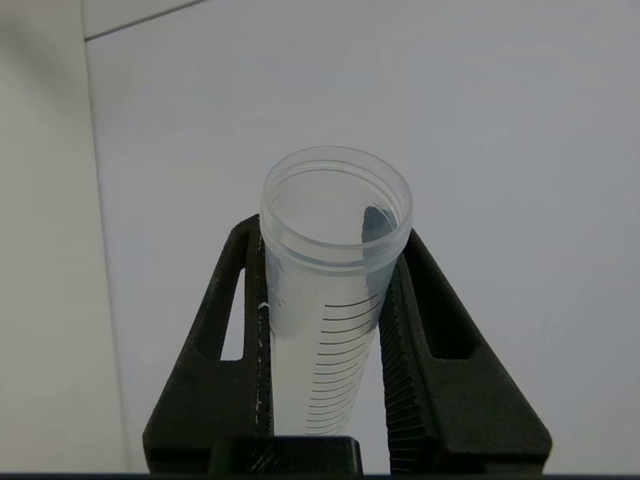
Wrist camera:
Query: How far is the empty test tube at (331, 280) from me, looking through this camera? I need it in centimeters. A rough figure will do.
Result: 13 centimetres
Query: How far does the camera sit from point (171, 175)? I need it in centimeters. A rough figure will do.
Result: 32 centimetres
Query: Camera distance of point (577, 274)? I need it in centimeters. A rough figure will do.
Result: 28 centimetres
Query: Would you say point (335, 356) sits under 35 centimetres away from the camera? Yes or no?
Result: Yes
Query: Camera-to-point (635, 299) range? I need it in centimeters. A rough figure will do.
Result: 27 centimetres
Query: Calculate the distance from the empty test tube at (331, 280) to point (335, 356). I need it in centimeters. A rough figure will do.
Result: 4 centimetres
Query: Depth check: is point (44, 195) in front of point (167, 31) from the camera's point of view? Yes or no?
Result: Yes
Query: What is the depth value of point (296, 359)? I need it in centimeters. A rough figure will do.
Result: 16 centimetres
